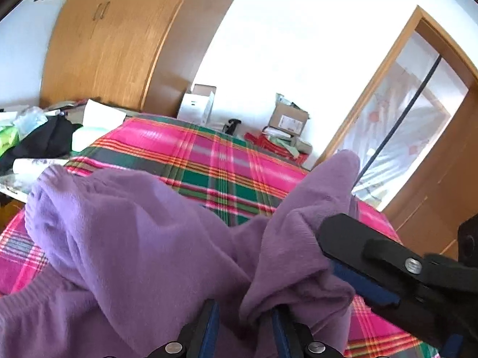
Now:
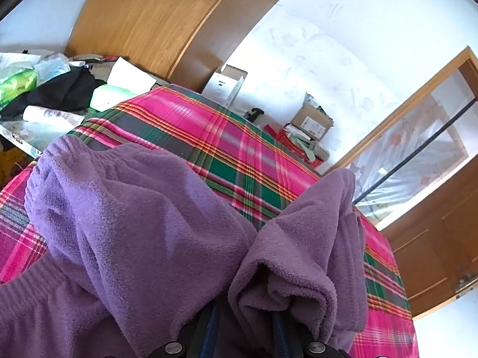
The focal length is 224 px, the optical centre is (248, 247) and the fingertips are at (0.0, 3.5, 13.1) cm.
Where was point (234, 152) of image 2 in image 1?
[205, 160]
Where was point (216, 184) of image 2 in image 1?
[188, 191]
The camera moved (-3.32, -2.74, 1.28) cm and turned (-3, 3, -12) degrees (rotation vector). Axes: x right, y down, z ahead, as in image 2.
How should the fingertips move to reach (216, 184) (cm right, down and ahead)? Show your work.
Match in image 1: (188, 191)
Lens distortion: small
Without the rotation = (188, 191) rotated by (3, -3, 12) degrees = (189, 165)
Parallax in x = 189 − 216 = -27 px
Pixels from centre = 189 − 248 = -59 px
Depth = (focal length × move right − pixels from centre × move ahead) ÷ parallax = (224 × (-3.32) − (-59) × 1.28) ÷ (-27) = (-743.68 − (-75.52)) ÷ (-27) = -668.16 ÷ (-27) = 24.7 cm
Right of the camera ≈ -3.7 cm
Down from the camera ≈ -7.2 cm
From the fingertips = (right, down, depth) − fingertips = (-3.7, -7.2, 24.7) − (0.0, 3.5, 13.1) = (-3.7, -10.7, 11.6) cm
Between the fingers? no
